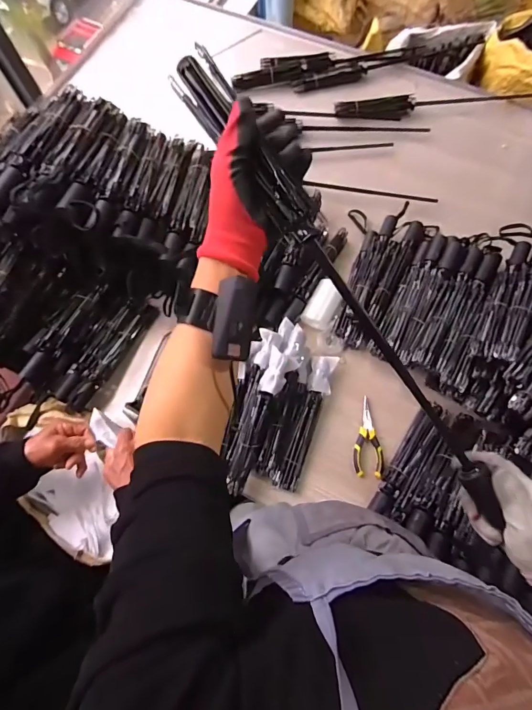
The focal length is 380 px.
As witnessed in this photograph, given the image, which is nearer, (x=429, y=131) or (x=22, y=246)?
(x=22, y=246)

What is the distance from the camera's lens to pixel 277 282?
2.721 ft

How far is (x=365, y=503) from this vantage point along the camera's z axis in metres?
0.729

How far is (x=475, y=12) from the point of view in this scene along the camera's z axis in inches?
62.02

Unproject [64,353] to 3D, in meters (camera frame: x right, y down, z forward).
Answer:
(-0.421, -0.002, 0.797)

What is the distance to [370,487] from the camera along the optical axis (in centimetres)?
74.0

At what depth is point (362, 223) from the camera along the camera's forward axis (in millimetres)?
923

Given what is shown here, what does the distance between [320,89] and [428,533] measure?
1135mm

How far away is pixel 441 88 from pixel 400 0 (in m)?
0.950

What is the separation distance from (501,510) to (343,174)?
0.849m

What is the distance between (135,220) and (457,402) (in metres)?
0.702

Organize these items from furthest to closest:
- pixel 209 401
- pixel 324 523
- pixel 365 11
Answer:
pixel 365 11 → pixel 324 523 → pixel 209 401

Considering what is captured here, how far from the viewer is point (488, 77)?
4.081 feet

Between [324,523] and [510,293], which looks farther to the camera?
[510,293]

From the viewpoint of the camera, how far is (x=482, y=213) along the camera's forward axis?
966mm

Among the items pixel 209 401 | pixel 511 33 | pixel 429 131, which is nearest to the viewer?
pixel 209 401

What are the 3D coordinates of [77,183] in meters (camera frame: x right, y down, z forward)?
(-0.322, -0.292, 0.652)

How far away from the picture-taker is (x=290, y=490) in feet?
2.466

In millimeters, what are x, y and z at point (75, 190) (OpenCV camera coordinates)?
(-322, -278, 646)

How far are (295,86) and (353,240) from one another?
51.5 centimetres

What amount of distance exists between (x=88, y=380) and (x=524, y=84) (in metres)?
1.474

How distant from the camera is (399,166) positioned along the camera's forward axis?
976 millimetres

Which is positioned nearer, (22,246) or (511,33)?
(22,246)
